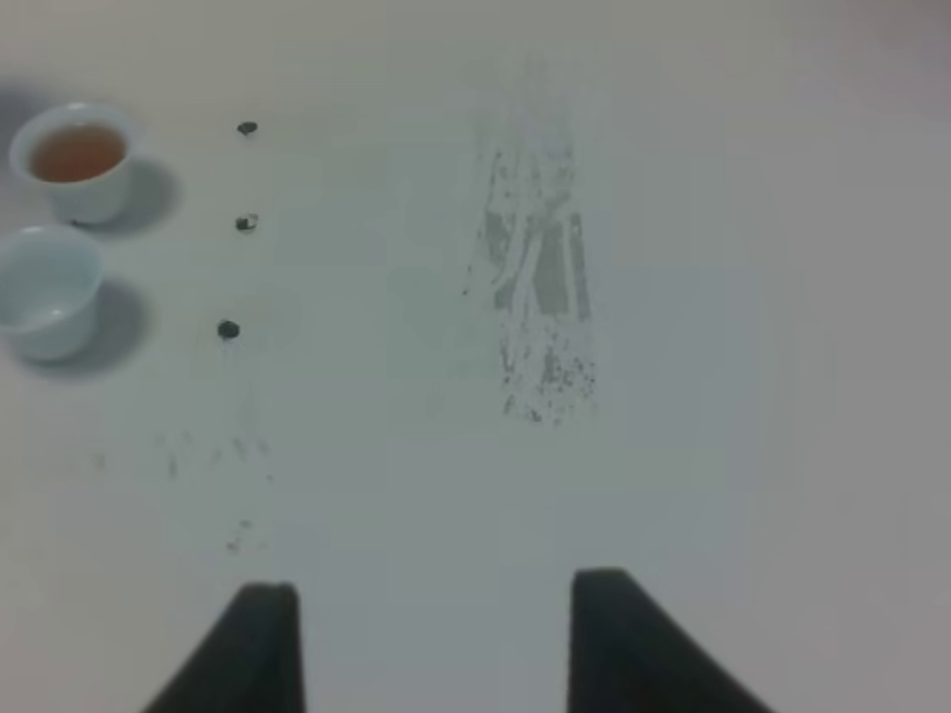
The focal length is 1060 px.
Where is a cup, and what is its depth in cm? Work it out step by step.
Location: (94, 200)
Edges: (9, 154), (131, 169)
Apparent span = sqrt((131 - 9)^2 + (169 - 154)^2) = 123 px
True span: about 5.6 cm
Distance = focal length * true span / apparent span = 1060 * 5.6 / 123 = 48.3 cm
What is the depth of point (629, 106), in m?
0.569
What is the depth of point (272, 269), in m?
0.504
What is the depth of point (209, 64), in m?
0.608
